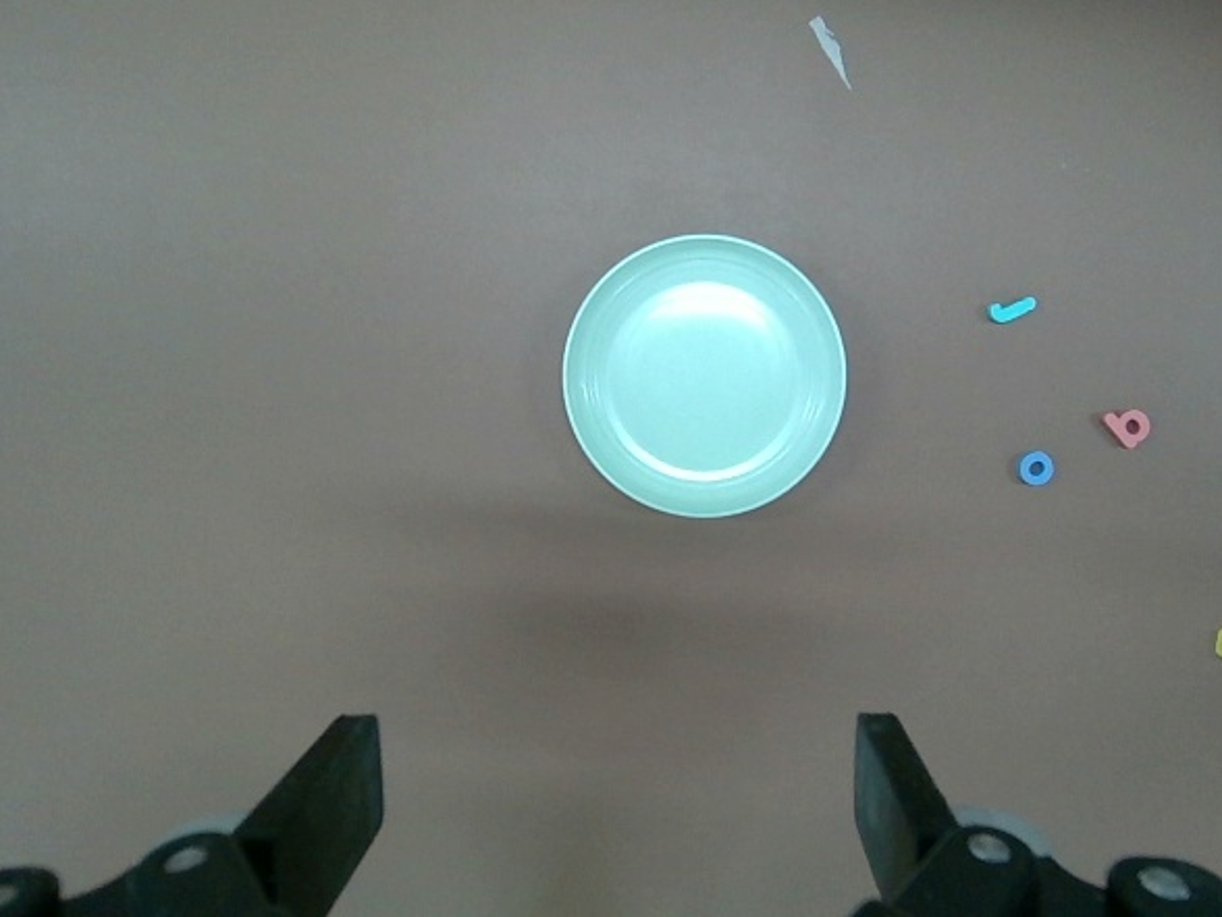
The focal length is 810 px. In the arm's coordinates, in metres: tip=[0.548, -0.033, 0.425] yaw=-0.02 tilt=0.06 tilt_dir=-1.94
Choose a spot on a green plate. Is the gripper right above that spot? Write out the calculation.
Green plate: at (705, 375)
Going straight down, the gripper lands at: (669, 429)
Error right in the image ≈ 0.027 m
Error up in the image ≈ 0.039 m
Image right, in the arm's axes = (cos(yaw), sin(yaw)) = (cos(-0.02), sin(-0.02)) = (1.000, -0.020)
Image up, in the arm's axes = (-sin(yaw), cos(yaw)) = (0.020, 1.000)
Move = error right × image right + error up × image up = 0.027 × (1.000, -0.020) + 0.039 × (0.020, 1.000) = (0.028, 0.038) m
Target = tip + move = (0.548, -0.033) + (0.028, 0.038) = (0.576, 0.005) m
Length of the move = √(0.028² + 0.038²) = 0.047 m
Lined up (within 0.02 m)? 0.047 ≥ 0.02, so no
